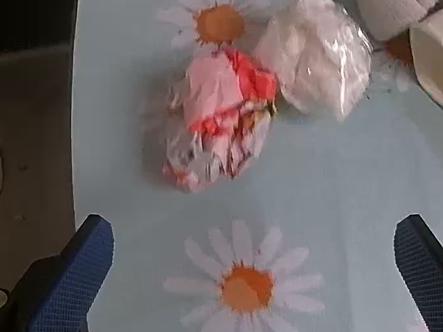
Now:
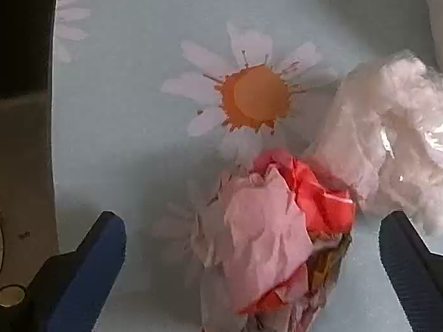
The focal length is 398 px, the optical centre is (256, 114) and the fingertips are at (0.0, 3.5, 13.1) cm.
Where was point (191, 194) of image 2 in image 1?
[168, 81]
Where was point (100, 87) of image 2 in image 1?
[111, 13]
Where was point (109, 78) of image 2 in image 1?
[118, 8]
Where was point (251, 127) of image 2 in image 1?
[215, 43]
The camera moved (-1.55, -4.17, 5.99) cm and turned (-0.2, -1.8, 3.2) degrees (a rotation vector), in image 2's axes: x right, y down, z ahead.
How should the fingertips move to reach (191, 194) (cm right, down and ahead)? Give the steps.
Same point in image 1: (168, 81)
Lens distortion: small
Corrected for the turn = (168, 81) rotated by (0.2, 1.8, -3.2) degrees = (179, 84)
Disparity in y = 84 - 194 = -110 px
Pixels from centre = 84 - 114 = -30 px
Depth = (focal length * move down - pixels from centre * move ahead) / disparity = (398 * (-4.17) - (-30) * 5.99) / (-110) = (-1659.66 - (-179.7)) / (-110) = -1479.96 / (-110) = 13.5 cm
Right of the camera = (x - centre x) * depth / focal length = (191 - 256) * 13.5 / 398 = -2.2 cm
Down from the camera = (y - centre y) * depth / focal length = (194 - 114) * 13.5 / 398 = 2.7 cm
From the fingertips = (right, down, depth) - fingertips = (-2.2, 2.7, 13.5) - (0.0, 3.5, 13.1) = (-2.2, -0.8, 0.4) cm
Between the fingers? maybe
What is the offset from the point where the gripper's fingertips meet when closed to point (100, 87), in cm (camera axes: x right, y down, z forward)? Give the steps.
Same point in image 1: (111, 13)
Lens distortion: too large to triangulate
Estimated depth ≈ 14.7 cm
Right of the camera ≈ -6.1 cm
Down from the camera ≈ -1.1 cm
From the fingertips = (right, down, depth) - fingertips = (-6.1, -1.1, 14.7) - (0.0, 3.5, 13.1) = (-6.1, -4.6, 1.6) cm
Between the fingers? no
